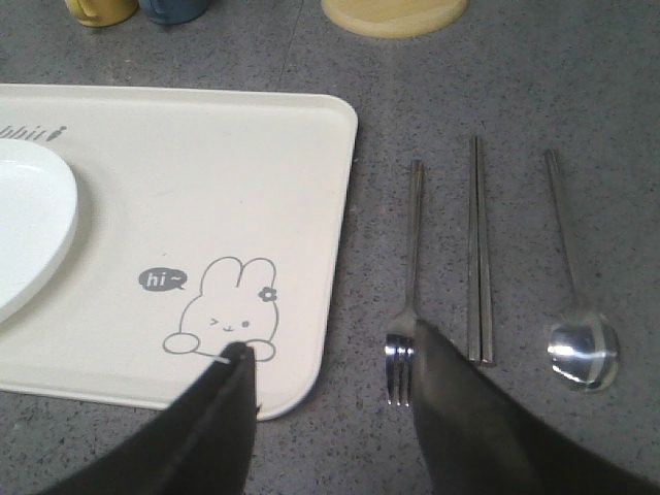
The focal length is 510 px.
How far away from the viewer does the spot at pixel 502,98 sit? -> 41.8 cm.
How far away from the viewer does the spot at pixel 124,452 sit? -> 7.2 cm.
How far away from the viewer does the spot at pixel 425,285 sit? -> 31.6 cm.
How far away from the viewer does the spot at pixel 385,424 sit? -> 26.7 cm.
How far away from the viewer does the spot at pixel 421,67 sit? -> 45.2 cm.
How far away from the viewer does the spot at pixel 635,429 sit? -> 25.7 cm.
